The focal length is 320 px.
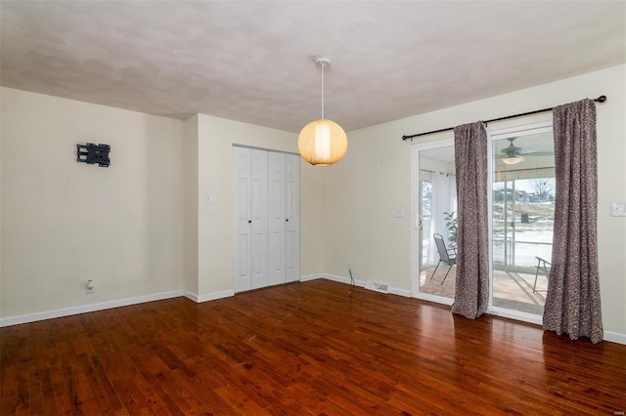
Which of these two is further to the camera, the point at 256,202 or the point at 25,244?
the point at 256,202

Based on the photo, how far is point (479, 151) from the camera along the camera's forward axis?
3.71 meters

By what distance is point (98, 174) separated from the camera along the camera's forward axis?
3969 mm

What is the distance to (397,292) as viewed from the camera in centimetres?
464

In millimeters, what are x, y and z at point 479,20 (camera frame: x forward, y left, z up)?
(2203, -1152, 1301)

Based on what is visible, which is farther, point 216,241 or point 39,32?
point 216,241

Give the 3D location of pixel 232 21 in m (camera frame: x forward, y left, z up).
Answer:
(2.21, 0.56, 1.29)

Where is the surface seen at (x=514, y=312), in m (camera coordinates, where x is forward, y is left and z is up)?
(3.59, -2.27, -1.18)

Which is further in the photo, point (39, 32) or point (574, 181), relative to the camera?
point (574, 181)

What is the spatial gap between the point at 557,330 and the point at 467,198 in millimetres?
1573

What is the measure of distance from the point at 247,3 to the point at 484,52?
6.38 ft

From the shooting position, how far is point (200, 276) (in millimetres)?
4320

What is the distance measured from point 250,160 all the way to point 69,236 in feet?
8.19

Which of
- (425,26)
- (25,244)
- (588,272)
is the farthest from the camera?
(25,244)

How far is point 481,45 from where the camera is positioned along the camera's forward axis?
2.54 metres

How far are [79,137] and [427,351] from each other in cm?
448

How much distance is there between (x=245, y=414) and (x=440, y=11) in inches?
112

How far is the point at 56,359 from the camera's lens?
2.64 m

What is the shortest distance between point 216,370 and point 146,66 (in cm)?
269

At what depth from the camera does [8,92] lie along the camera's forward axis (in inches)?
134

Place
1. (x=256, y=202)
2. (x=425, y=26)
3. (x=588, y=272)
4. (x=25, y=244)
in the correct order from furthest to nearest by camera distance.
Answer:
(x=256, y=202)
(x=25, y=244)
(x=588, y=272)
(x=425, y=26)

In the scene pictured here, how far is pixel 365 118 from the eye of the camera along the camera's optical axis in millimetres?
4582

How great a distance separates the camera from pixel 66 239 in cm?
375
